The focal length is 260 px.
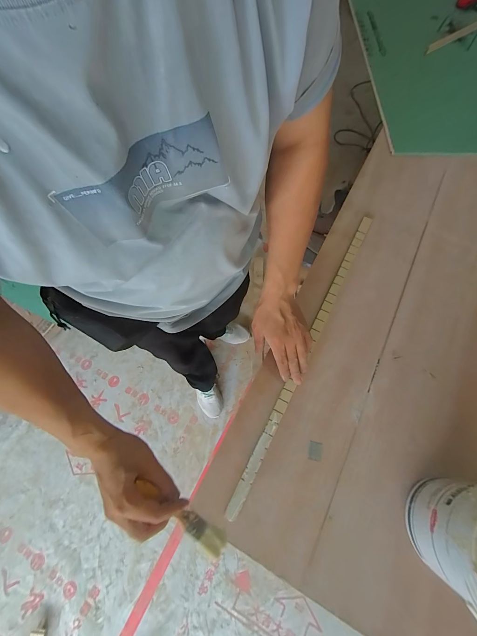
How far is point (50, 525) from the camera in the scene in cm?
101.5

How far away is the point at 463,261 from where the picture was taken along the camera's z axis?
1.891ft

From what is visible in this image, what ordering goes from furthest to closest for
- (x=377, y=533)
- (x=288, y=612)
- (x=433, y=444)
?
1. (x=288, y=612)
2. (x=433, y=444)
3. (x=377, y=533)

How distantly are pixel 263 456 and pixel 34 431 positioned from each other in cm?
120.0

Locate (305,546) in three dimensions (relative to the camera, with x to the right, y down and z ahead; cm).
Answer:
(10.5, 35.6, 40.3)

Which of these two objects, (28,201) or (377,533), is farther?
(377,533)

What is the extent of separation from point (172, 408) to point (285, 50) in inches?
48.11

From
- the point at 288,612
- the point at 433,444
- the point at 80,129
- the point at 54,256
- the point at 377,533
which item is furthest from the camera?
the point at 288,612

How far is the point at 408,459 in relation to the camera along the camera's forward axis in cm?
45.4

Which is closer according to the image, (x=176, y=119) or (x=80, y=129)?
(x=80, y=129)

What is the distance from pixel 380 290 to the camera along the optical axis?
0.558 meters

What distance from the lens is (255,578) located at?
96.7 centimetres

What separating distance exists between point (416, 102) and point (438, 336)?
1.249 meters

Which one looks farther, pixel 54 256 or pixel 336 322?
pixel 336 322

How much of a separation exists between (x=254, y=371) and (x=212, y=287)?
0.894 metres

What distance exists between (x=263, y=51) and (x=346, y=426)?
0.509 meters

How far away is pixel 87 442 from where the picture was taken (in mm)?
327

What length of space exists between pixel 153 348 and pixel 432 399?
0.611m

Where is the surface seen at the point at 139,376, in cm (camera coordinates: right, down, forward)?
(-47.4, 28.0, 124.0)

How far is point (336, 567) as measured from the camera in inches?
15.49

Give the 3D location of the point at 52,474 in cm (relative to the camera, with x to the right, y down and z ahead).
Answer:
(-77.4, 65.0, 107.8)

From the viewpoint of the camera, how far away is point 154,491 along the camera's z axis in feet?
1.068

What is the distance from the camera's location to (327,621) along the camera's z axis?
3.034 feet
